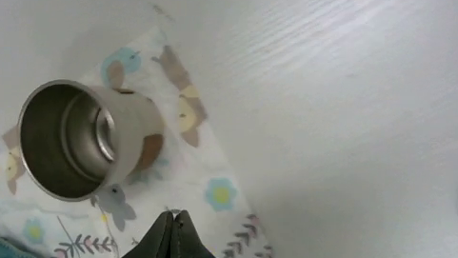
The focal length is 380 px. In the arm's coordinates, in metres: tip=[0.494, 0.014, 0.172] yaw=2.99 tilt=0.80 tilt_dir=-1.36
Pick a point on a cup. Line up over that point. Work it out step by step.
Cup: pixel (77, 140)
Spot straight below the gripper: (248, 171)
Error right in the picture ≈ -0.121 m
Error up in the picture ≈ 0.025 m
Picture right, in the arm's axes = (cos(yaw), sin(yaw)) = (cos(2.99), sin(2.99)) = (-0.989, 0.151)
Picture up, in the arm's axes = (-sin(yaw), cos(yaw)) = (-0.151, -0.989)
Move = error right · picture right + error up · picture up = -0.121 · (-0.989, 0.151) + 0.025 · (-0.151, -0.989) = (0.116, -0.043) m
Goal = tip + move = (0.494, 0.014) + (0.116, -0.043) = (0.610, -0.029) m
Length of the move = √(0.116² + (-0.043)²) = 0.124 m
Lined up to begin with (within 0.02 m)? 0.124 ≥ 0.02, so no
